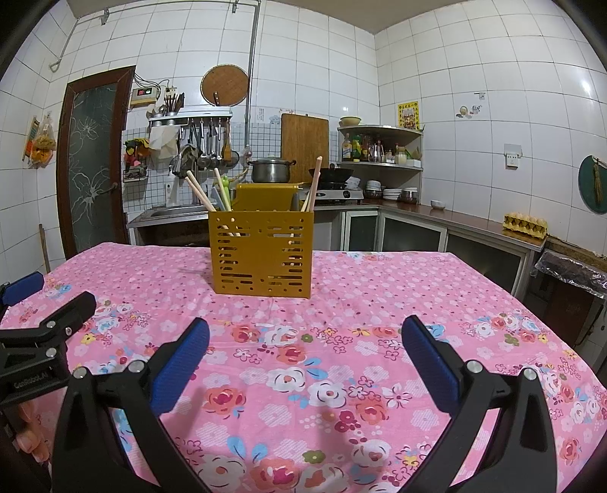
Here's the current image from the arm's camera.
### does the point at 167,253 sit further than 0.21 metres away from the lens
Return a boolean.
True

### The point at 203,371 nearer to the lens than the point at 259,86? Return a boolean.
True

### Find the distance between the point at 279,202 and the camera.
0.383 metres.

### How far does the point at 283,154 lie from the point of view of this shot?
1.686 metres.

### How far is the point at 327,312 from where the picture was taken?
0.309 metres.

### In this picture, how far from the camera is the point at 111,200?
1.207 metres.

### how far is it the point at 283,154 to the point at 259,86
0.601 metres.

